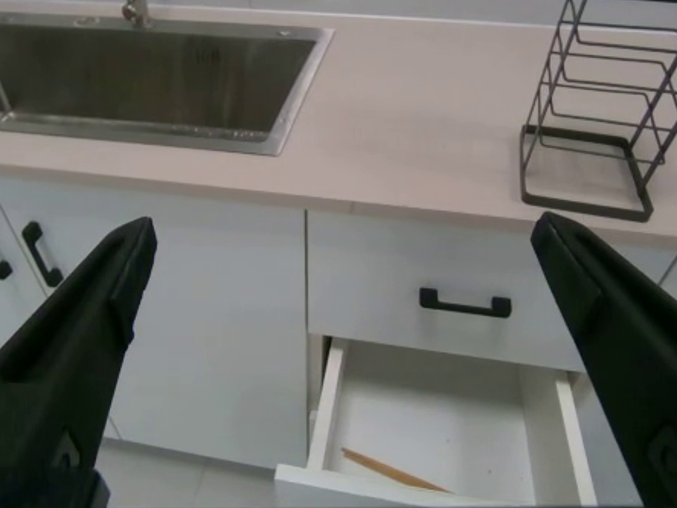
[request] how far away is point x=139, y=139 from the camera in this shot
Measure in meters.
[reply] 0.563
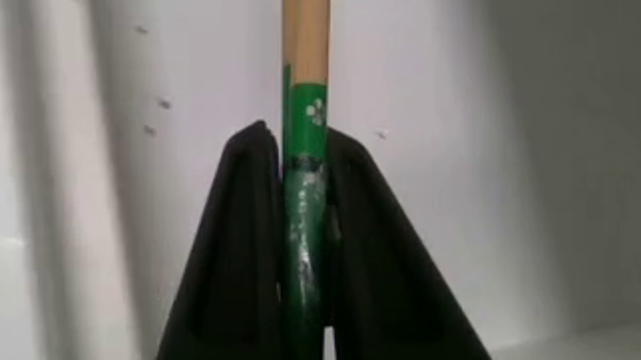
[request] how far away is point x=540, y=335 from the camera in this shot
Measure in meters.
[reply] 0.332
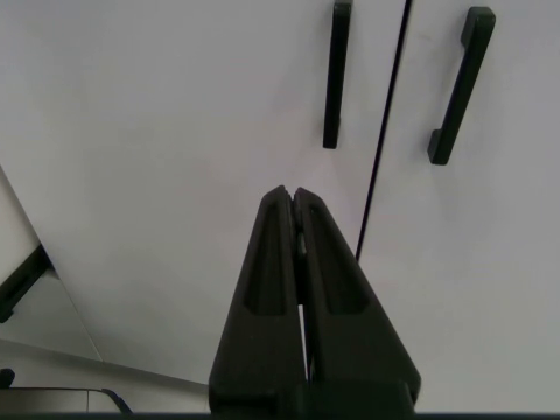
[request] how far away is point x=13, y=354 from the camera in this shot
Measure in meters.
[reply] 0.673
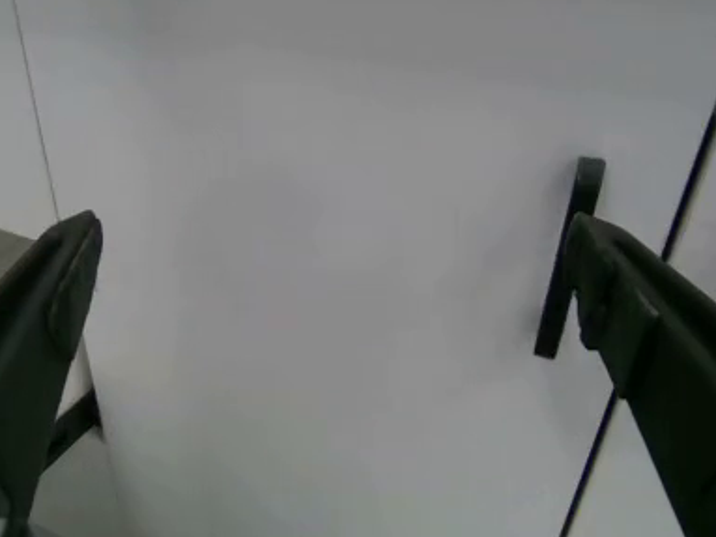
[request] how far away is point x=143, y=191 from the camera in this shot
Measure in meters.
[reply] 0.388
